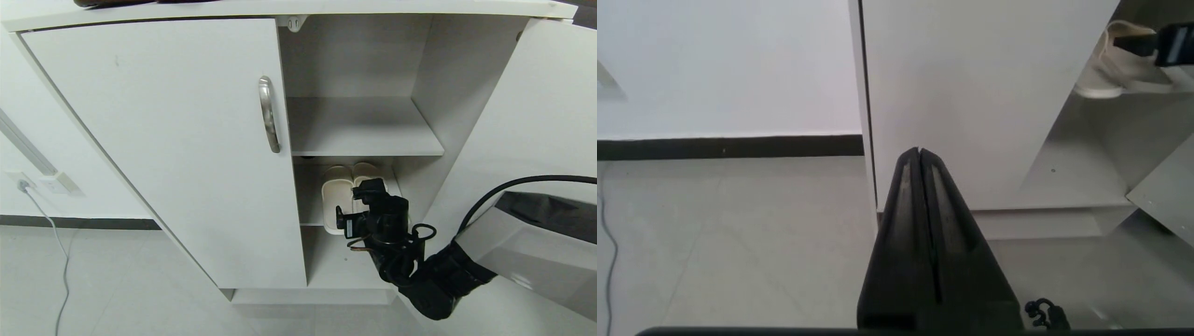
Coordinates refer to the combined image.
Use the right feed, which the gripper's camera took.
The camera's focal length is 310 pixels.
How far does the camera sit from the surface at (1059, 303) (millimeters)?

643 mm.

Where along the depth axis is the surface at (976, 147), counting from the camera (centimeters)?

The camera is 47.0 cm from the surface at (976, 147).

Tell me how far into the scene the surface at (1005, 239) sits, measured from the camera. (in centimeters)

Roughly 73.2 cm.

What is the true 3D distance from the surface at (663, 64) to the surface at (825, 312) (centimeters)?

~63.9 cm

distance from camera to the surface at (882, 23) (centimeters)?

Roughly 32.1 cm.

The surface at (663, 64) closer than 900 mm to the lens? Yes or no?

yes

